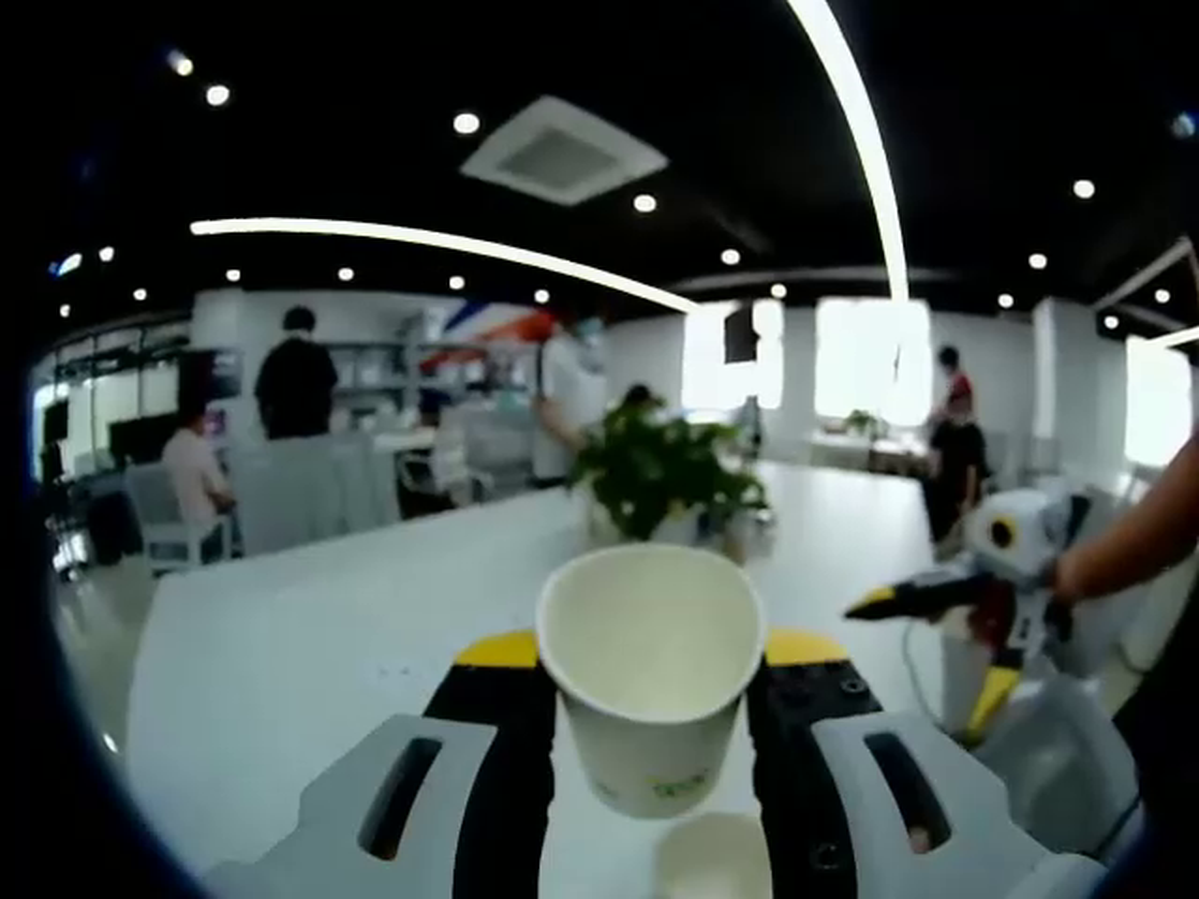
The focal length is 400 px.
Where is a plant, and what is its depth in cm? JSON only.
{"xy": [647, 467], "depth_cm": 69.6}
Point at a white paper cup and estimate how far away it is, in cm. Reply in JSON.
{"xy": [651, 632], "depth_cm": 11.9}
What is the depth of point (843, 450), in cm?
299.6
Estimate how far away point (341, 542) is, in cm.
75.7
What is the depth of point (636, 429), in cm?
77.7
